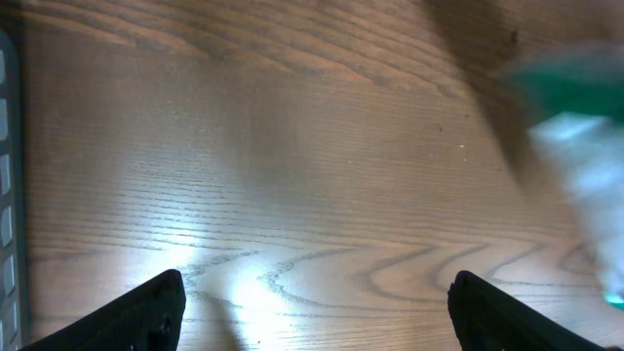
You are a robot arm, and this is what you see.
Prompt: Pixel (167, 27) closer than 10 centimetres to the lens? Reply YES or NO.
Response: NO.

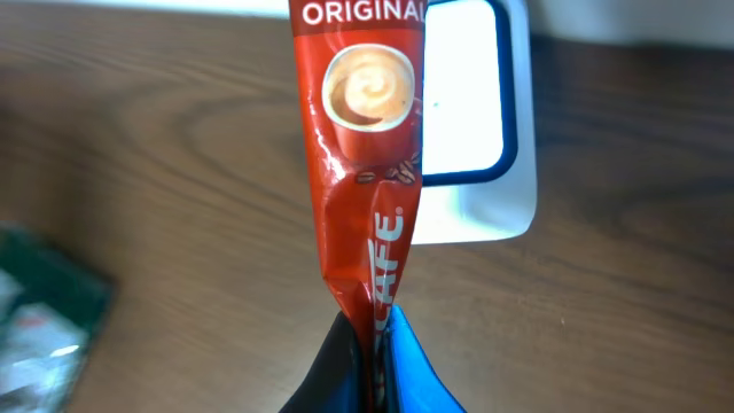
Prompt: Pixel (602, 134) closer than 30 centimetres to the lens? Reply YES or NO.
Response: YES.

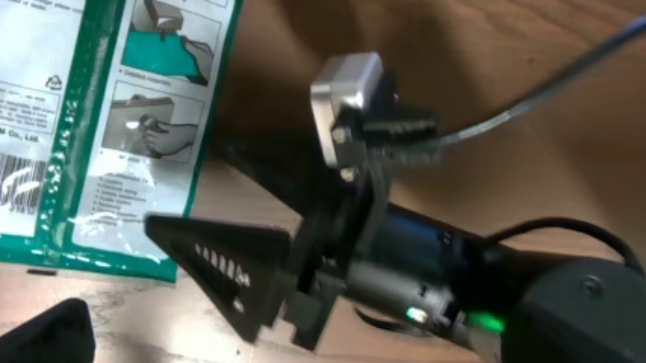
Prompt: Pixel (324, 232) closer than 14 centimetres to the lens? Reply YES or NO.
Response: NO.

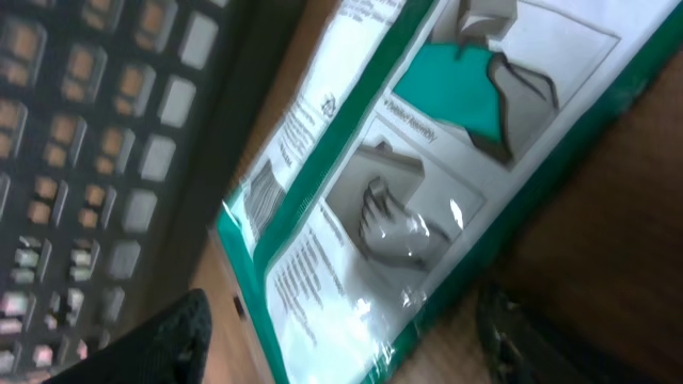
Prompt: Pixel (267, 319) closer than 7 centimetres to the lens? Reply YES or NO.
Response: NO.

